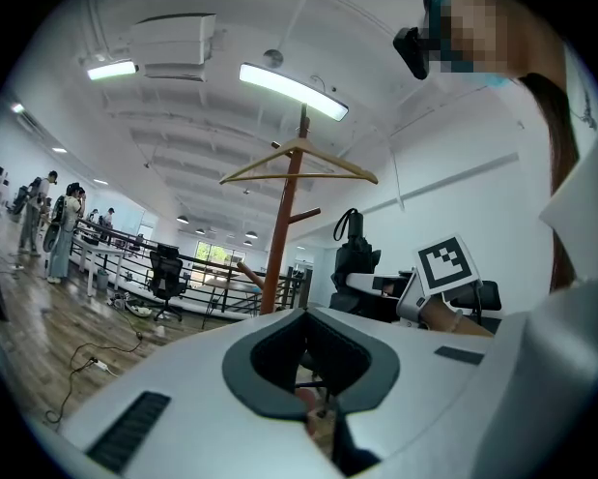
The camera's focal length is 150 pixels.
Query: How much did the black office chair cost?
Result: Can't tell from the photo.
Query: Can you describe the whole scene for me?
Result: This is a wide fisheye view of a bright indoor space with white walls, a white ceiling and a wood-look floor. A hanger is on a wooden stand just beyond the gripper, and a black-and-white square marker is visible to the right. In the background on the left, several people stand near a dark railing, with a black office chair nearby.
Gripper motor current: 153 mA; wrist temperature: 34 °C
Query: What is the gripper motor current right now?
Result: 153 mA
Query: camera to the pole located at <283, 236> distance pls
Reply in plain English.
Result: The pole located at <283, 236> sits about 0.36 m away.
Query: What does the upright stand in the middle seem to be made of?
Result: It looks like it's made of reddish-brown wood.
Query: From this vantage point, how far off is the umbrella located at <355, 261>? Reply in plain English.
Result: Approximately 0.25 m.
